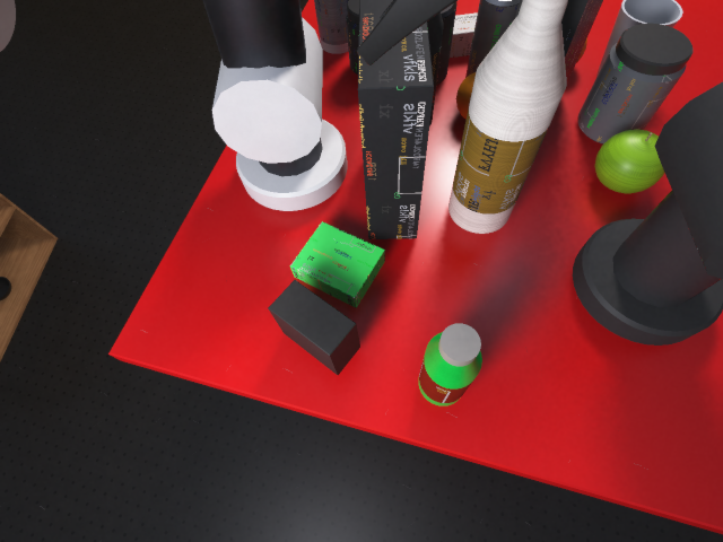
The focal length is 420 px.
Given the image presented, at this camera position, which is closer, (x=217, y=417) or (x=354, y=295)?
(x=354, y=295)

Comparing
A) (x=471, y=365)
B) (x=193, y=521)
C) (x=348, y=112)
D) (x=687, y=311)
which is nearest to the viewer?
(x=471, y=365)

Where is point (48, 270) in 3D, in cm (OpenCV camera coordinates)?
(-100.7, -0.2, 135.3)

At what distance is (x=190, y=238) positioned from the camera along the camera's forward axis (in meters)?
0.529

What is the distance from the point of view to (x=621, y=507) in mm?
964

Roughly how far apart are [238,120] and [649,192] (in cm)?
49.4

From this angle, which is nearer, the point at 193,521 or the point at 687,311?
the point at 687,311

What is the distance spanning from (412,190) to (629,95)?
29.5 cm

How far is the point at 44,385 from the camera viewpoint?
1174 mm

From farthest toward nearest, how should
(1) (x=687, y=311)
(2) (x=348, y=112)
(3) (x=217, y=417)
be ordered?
1. (3) (x=217, y=417)
2. (2) (x=348, y=112)
3. (1) (x=687, y=311)

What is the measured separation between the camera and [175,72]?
178.9 cm

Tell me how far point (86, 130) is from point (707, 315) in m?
1.974

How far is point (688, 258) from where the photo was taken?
350 mm

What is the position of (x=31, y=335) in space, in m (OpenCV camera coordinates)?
(-0.978, 0.192, 1.248)

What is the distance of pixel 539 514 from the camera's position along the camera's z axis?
967 millimetres

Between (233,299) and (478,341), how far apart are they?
0.291 meters

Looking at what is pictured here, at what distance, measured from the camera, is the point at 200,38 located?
1.892 m

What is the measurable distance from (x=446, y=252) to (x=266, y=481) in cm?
82.5

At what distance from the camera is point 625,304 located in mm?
420

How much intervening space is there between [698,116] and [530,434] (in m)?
0.297

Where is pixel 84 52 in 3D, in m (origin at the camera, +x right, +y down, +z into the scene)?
(-1.245, -0.981, 1.892)

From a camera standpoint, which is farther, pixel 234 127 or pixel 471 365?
pixel 234 127

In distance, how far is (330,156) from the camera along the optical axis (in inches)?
21.04
